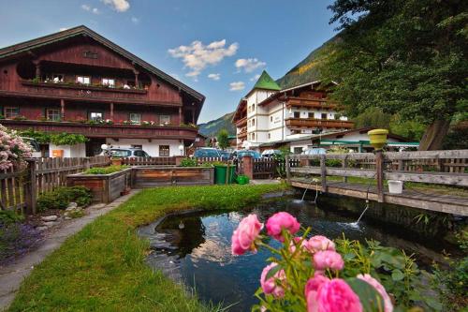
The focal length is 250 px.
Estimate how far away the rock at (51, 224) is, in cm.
558.2
